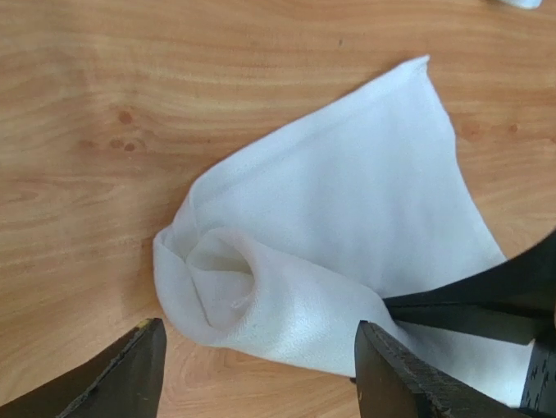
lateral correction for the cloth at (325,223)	Right: 32 millimetres
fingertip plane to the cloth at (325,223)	108 millimetres
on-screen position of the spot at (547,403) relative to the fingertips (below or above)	Below
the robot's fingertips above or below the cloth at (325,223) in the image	Below
